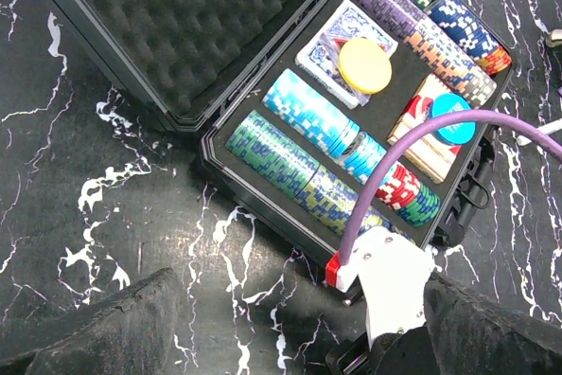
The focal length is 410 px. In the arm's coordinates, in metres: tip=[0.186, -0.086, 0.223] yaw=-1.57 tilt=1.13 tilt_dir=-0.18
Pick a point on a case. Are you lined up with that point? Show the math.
Case: at (192, 56)
Spot straight below the gripper: (210, 303)
Gap right in the picture ≈ -0.033 m
Gap up in the picture ≈ 0.184 m
Picture right, in the arm's axes = (cos(yaw), sin(yaw)) = (cos(-1.57), sin(-1.57)) = (0.001, -1.000)
Picture up, in the arm's axes = (-sin(yaw), cos(yaw)) = (1.000, 0.001)
Move = gap right × picture right + gap up × picture up = -0.033 × (0.001, -1.000) + 0.184 × (1.000, 0.001) = (0.184, 0.033) m
Goal = tip + move = (0.186, -0.086) + (0.184, 0.033) = (0.370, -0.053) m
Distance to move = √(0.184² + 0.033²) = 0.187 m
Lined up (within 0.02 m)? 0.187 ≥ 0.02, so no
